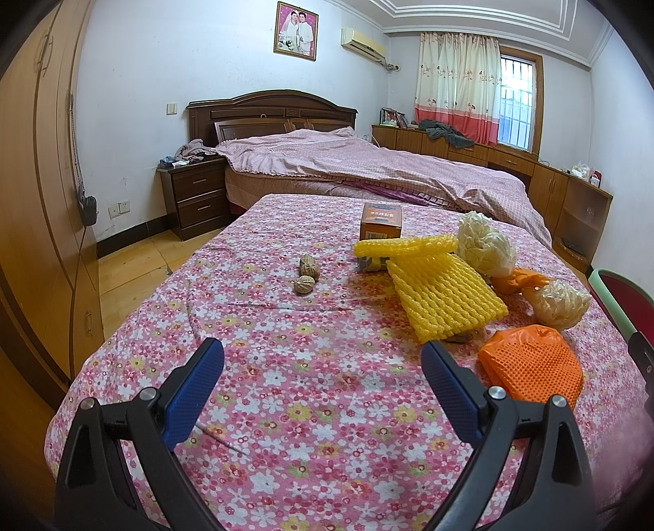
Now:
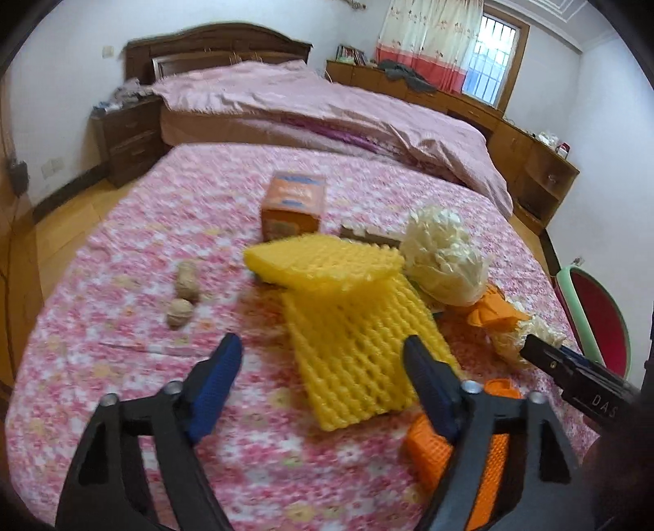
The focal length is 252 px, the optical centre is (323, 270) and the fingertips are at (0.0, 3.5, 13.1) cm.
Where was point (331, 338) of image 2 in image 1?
[419, 283]
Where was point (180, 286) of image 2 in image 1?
[307, 267]
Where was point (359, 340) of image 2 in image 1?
[437, 285]
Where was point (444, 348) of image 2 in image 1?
[492, 293]
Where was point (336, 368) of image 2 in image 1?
[425, 297]
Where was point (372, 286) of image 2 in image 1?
[441, 258]
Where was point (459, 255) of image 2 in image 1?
[492, 237]
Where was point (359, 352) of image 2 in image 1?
[438, 291]
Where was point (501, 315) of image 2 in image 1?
[530, 275]
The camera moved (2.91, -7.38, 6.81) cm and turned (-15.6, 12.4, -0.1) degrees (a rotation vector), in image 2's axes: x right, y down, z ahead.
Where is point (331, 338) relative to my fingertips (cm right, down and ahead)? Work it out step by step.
Match in image 1: (419, 283)
Lens distortion: small
Without the rotation = (419, 283) rotated by (15.6, -12.4, 0.1) degrees = (362, 215)
Parallax in y = 215 - 338 = -123 px
Pixels from centre = 215 - 270 = -55 px
Depth = (focal length · move down - pixels from centre · move ahead) / parallax = (252 · (-7.38) - (-55) · 6.81) / (-123) = (-1859.76 - (-374.55)) / (-123) = -1485.21 / (-123) = 12.1 cm
Right of the camera = (x - centre x) · depth / focal length = (331 - 323) · 12.1 / 252 = 0.4 cm
Down from the camera = (y - centre y) · depth / focal length = (338 - 270) · 12.1 / 252 = 3.3 cm
From the fingertips = (right, down, depth) - fingertips = (0.4, 3.3, 12.1) - (0.0, 3.5, 13.1) = (0.4, -0.2, -1.0) cm
If I closed now, would that point be between the fingertips? yes
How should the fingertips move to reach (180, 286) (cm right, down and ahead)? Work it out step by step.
Match in image 1: (307, 267)
Lens distortion: noticeable, but triangulation still works here
Without the rotation = (307, 267) rotated by (15.6, -12.4, 0.1) degrees = (248, 194)
Parallax in y = 194 - 286 = -92 px
Pixels from centre = 194 - 270 = -76 px
Depth = (focal length · move down - pixels from centre · move ahead) / parallax = (252 · (-7.38) - (-76) · 6.81) / (-92) = (-1859.76 - (-517.56)) / (-92) = -1342.2 / (-92) = 14.6 cm
Right of the camera ≈ -9.4 cm
Down from the camera ≈ 1.1 cm
From the fingertips = (right, down, depth) - fingertips = (-9.4, 1.1, 14.6) - (0.0, 3.5, 13.1) = (-9.4, -2.4, 1.5) cm
If I closed now, would that point be between the fingertips? no
